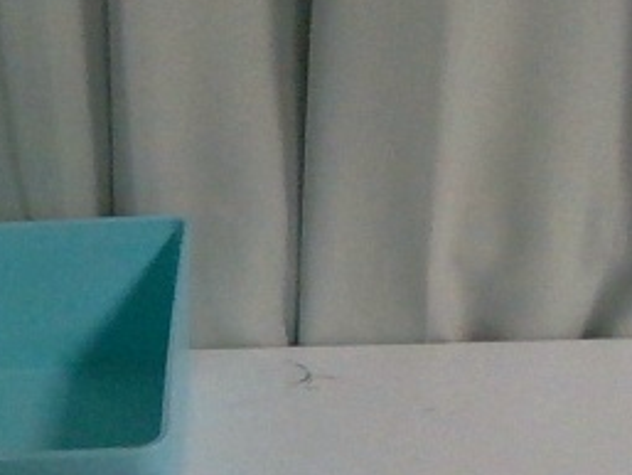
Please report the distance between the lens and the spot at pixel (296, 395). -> 0.586 m
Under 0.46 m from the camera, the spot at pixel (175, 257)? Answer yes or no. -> no
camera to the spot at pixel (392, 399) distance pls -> 0.582 m
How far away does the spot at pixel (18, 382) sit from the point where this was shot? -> 0.595 m
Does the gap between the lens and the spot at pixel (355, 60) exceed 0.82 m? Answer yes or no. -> no
